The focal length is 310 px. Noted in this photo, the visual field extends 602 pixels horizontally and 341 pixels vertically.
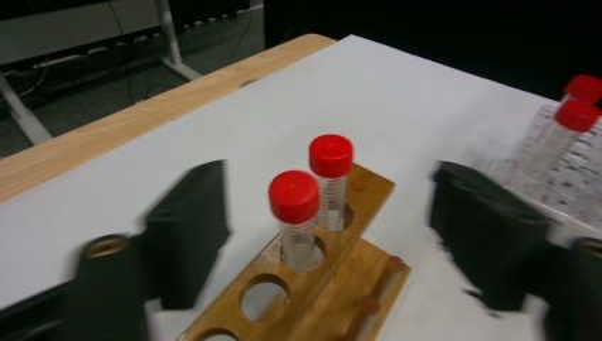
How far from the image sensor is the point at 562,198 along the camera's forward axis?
213mm

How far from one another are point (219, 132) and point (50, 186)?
0.169 meters

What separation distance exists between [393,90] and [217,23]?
224.1 cm

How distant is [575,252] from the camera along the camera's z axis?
0.060 meters

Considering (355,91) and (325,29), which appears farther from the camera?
(325,29)

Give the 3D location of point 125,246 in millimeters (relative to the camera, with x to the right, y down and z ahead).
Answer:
(-36, 16, 63)

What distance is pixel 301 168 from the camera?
0.324 m

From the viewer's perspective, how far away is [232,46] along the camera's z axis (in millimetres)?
2001

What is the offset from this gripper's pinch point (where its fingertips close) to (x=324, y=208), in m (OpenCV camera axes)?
(0.003, 0.012, 0.047)

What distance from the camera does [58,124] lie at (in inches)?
52.86

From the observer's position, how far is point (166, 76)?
168.4 centimetres

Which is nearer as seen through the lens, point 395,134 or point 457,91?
point 395,134

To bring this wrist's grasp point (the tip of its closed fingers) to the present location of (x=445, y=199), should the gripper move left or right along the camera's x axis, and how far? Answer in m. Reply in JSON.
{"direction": "right", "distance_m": 0.032}

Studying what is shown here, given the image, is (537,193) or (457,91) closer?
(537,193)

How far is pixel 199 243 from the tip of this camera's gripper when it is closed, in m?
0.053

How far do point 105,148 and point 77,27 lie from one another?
137.9 centimetres

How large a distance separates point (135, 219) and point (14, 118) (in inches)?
60.93

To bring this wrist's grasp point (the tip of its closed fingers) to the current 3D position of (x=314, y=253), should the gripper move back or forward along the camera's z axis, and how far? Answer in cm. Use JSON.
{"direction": "forward", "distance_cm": 3.9}

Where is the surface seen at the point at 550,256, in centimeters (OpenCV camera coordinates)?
(5.3, 1.8, 6.5)

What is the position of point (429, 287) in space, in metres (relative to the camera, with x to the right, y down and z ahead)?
(0.098, 0.089, 0.235)

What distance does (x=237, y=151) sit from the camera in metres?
0.338

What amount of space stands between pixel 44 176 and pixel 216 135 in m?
0.182

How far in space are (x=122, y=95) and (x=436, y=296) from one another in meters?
1.698

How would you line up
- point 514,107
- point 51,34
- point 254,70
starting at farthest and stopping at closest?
point 51,34, point 254,70, point 514,107

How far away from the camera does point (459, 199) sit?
0.268ft

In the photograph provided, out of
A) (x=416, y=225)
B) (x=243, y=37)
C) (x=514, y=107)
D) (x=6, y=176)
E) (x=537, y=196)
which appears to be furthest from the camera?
(x=243, y=37)

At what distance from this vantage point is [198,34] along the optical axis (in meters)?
2.132
